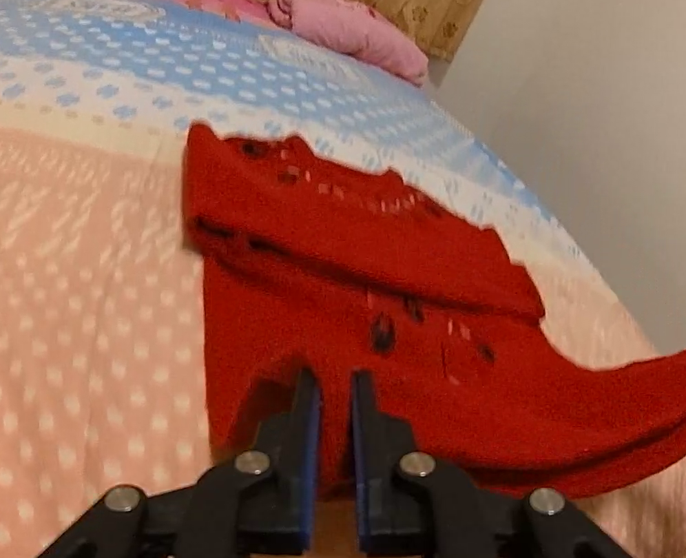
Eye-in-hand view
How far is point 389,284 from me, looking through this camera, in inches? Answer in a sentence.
The camera sees point 389,284 at a depth of 13.3 inches.

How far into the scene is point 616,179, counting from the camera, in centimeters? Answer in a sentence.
From the viewpoint of this photo, point 616,179 is 141.1 centimeters away.

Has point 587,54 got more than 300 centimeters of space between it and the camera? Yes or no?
No.

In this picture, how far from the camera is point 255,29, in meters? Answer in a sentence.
The depth of point 255,29 is 1.016 meters.

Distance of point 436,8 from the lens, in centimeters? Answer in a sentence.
Point 436,8 lies at roughly 158.2 centimeters from the camera.

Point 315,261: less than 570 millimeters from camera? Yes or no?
Yes.

